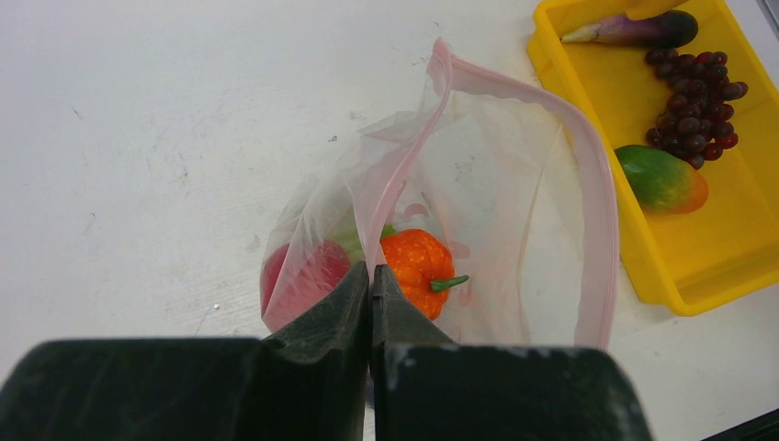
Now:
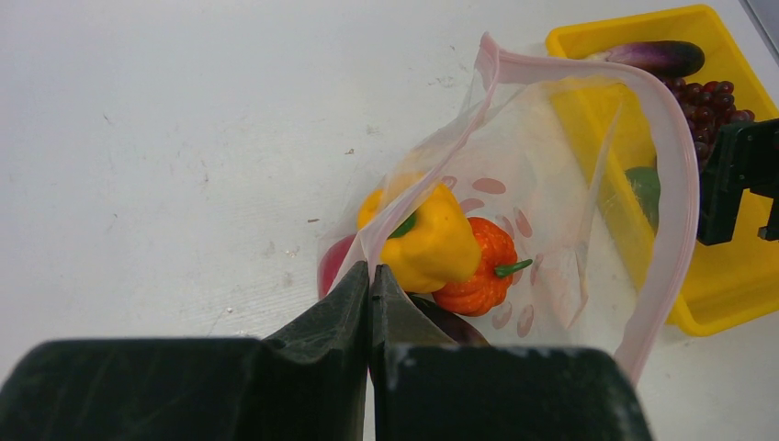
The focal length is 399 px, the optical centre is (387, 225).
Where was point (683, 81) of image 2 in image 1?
[675, 52]
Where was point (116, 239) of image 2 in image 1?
[95, 239]
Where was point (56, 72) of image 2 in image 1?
[19, 64]
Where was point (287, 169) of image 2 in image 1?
[269, 159]
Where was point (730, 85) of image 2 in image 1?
[724, 56]
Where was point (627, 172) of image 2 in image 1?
[617, 152]
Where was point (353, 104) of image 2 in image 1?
[334, 88]
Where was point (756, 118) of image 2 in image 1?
[749, 91]
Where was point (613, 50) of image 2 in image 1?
[603, 22]
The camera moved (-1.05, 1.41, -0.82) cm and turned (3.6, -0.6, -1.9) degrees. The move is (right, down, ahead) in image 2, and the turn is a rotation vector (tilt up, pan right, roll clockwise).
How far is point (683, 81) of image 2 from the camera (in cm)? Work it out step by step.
In image 1: (675, 52)
Lens distortion: small
With the camera's turn undone = (675, 52) rotated by (-3.6, 0.6, 1.9) degrees = (679, 89)
Parallax in y = 89 - 81 = 8 px, too small to triangulate
Depth ~ 52.2 cm
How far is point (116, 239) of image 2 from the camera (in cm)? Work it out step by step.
In image 1: (95, 239)
Lens distortion: small
With the camera's turn undone = (95, 239) rotated by (-3.6, 0.6, 1.9) degrees = (100, 254)
Parallax in x = 100 - 116 = -16 px
Pixels from centre = 100 - 387 = -287 px
Depth = (focal length * move right - pixels from centre * move ahead) / parallax = (399 * (-1.05) - (-287) * (-0.82)) / (-16) = (-418.95 - 235.34) / (-16) = -654.29 / (-16) = 40.9 cm
